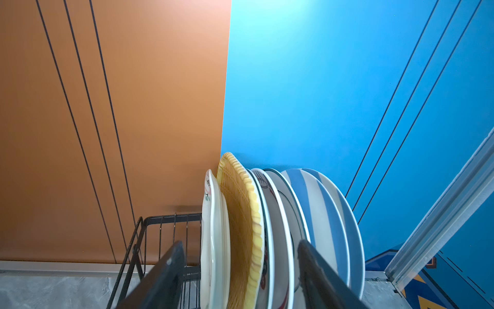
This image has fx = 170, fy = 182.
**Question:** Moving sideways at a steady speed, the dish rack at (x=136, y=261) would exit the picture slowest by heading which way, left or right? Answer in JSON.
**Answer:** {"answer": "right"}

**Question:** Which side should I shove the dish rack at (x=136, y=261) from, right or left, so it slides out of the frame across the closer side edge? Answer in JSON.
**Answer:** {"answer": "right"}

